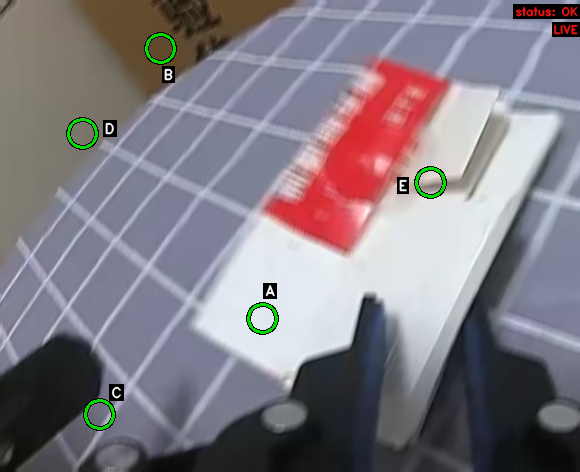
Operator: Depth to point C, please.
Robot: ~18.6 cm.
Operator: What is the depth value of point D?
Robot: ~96.3 cm.
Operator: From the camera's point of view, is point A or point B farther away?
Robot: Point B.
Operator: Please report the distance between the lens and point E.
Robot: ~14.8 cm.
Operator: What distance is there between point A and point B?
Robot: ~89.5 cm.
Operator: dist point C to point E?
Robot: ~14.1 cm.
